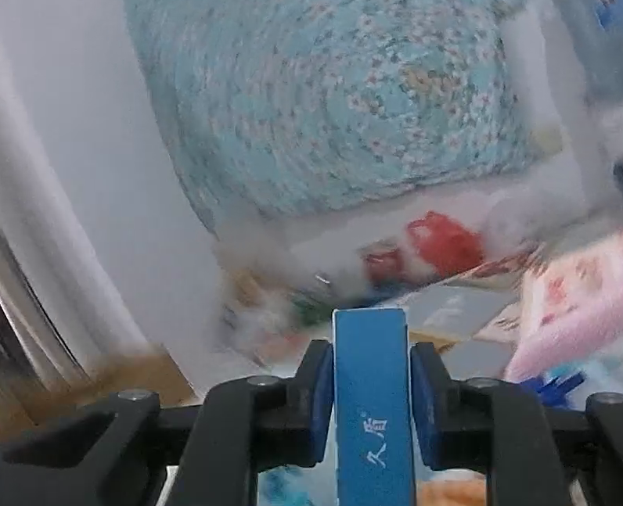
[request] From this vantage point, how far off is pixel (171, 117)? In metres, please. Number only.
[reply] 2.15
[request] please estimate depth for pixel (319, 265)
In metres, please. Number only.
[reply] 2.18
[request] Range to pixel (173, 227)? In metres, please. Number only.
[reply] 2.10
